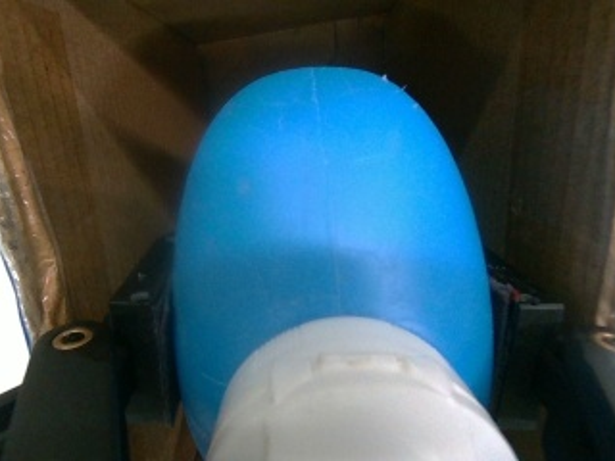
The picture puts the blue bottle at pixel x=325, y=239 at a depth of 7.0 centimetres.
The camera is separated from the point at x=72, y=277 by 6.6 centimetres.
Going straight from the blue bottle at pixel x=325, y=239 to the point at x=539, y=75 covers 6.1 centimetres.
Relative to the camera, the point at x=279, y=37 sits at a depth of 21.6 centimetres.
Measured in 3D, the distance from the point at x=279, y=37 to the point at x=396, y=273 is 18.3 centimetres.
